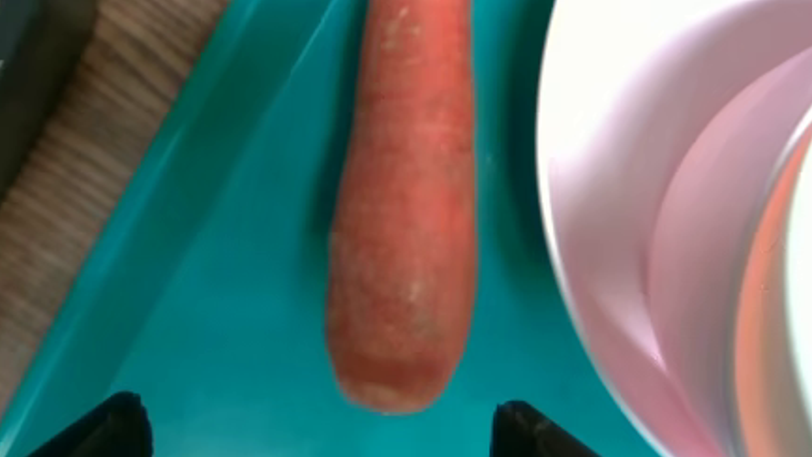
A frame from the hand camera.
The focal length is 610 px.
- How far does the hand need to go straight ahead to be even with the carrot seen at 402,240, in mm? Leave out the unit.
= 29
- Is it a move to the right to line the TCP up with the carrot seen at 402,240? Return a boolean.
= True
